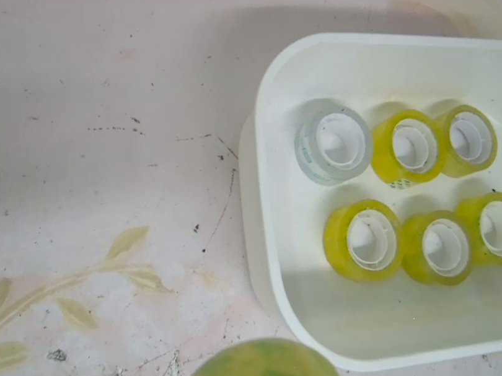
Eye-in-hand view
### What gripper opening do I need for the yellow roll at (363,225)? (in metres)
About 0.049m.

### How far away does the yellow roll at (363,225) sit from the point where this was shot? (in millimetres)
About 284mm.

